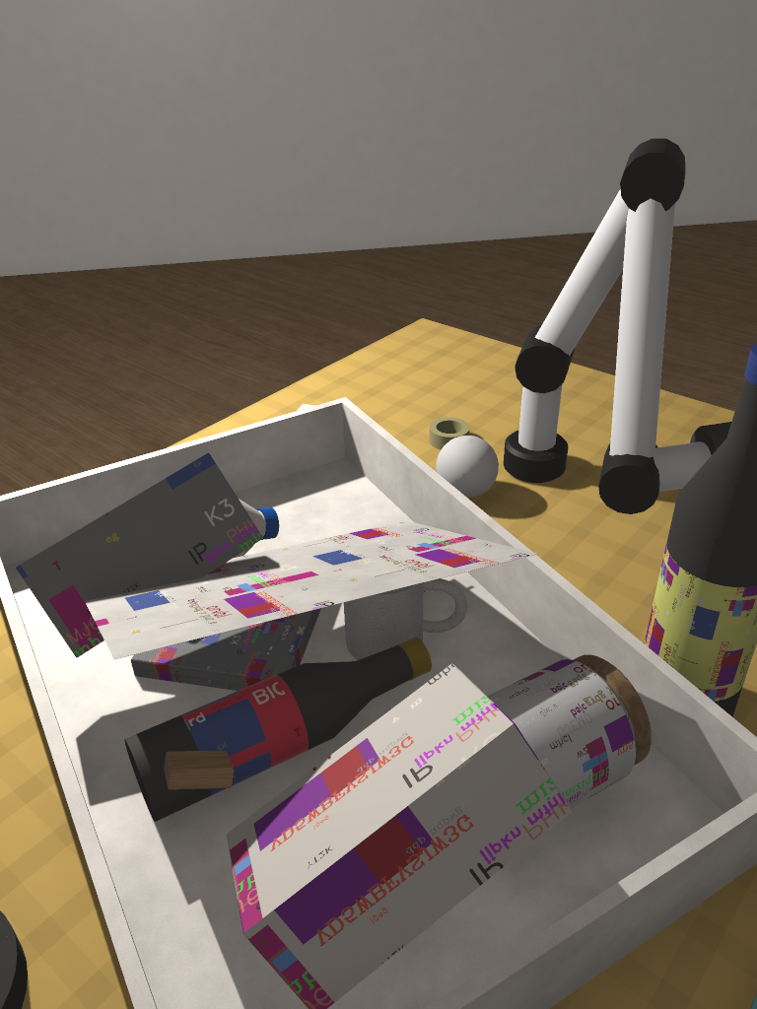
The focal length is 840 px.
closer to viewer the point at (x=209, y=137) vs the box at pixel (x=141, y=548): The box at pixel (x=141, y=548)
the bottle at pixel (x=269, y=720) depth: 23.2 inches
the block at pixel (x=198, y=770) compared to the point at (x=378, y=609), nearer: The block at pixel (x=198, y=770)
